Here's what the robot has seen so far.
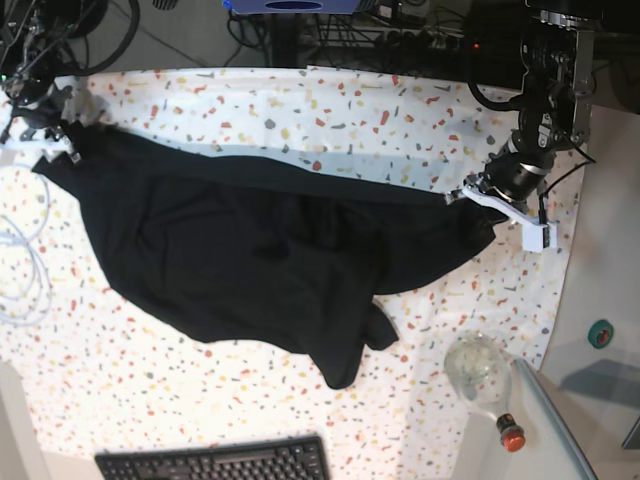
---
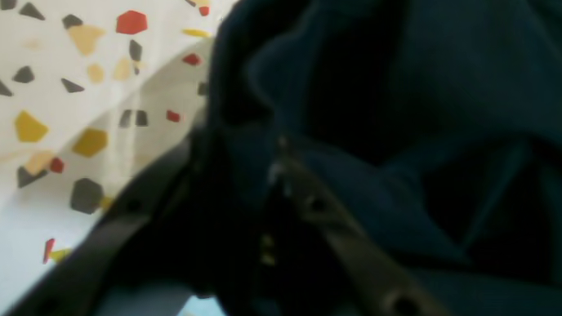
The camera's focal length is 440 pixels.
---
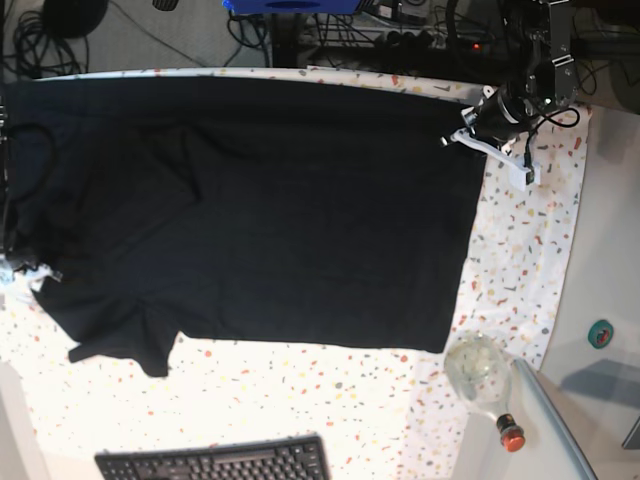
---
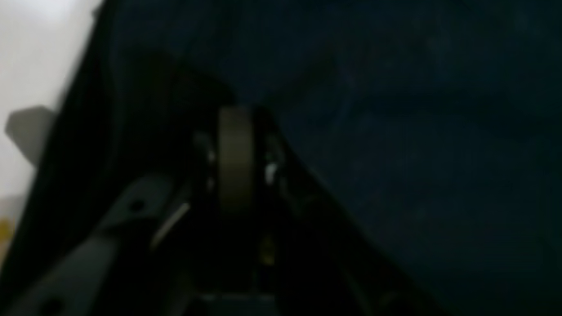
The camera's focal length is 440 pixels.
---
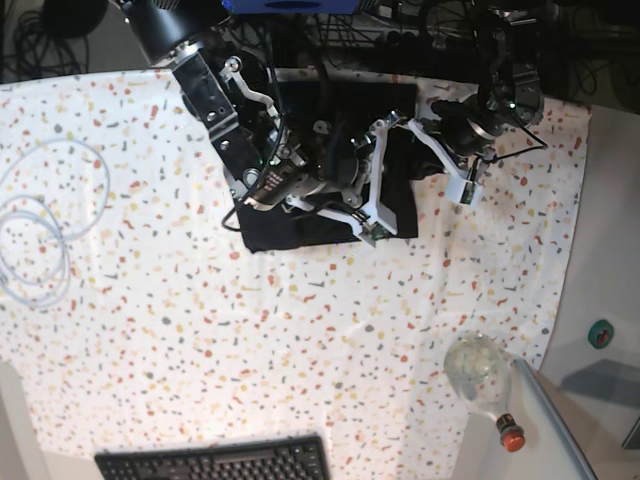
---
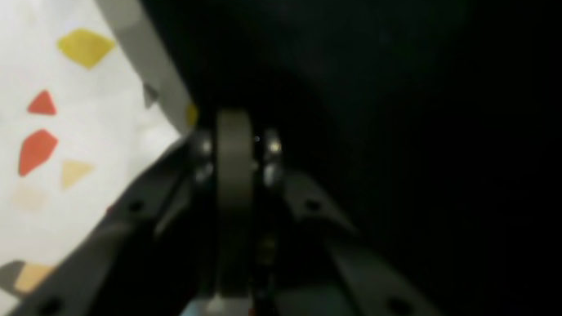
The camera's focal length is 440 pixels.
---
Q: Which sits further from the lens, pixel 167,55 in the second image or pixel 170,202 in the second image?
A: pixel 167,55 in the second image
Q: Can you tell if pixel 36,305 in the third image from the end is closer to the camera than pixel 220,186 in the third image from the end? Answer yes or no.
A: yes
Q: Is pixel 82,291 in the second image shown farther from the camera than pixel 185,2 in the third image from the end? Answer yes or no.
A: no
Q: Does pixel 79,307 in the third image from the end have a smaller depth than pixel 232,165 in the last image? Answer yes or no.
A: yes
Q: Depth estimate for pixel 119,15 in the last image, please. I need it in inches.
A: approx. 4.5in
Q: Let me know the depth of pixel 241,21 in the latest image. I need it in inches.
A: approx. 4.8in
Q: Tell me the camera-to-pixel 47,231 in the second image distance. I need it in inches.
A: approx. 6.6in
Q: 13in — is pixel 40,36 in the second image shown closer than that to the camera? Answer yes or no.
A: yes
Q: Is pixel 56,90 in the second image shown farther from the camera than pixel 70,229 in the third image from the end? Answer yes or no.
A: yes
